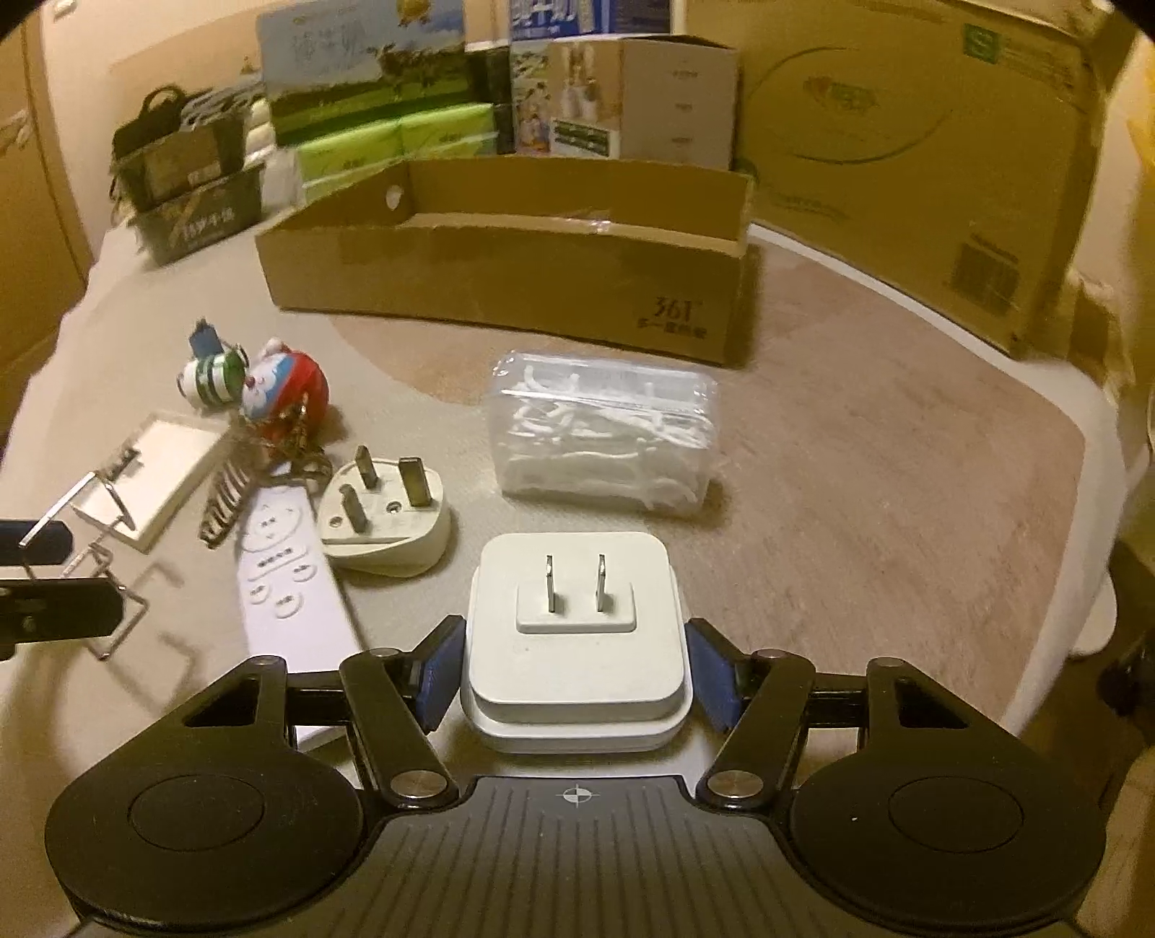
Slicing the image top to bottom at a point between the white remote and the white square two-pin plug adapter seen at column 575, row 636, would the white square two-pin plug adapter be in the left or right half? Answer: Right.
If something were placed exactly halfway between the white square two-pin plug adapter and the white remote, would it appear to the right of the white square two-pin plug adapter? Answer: No.
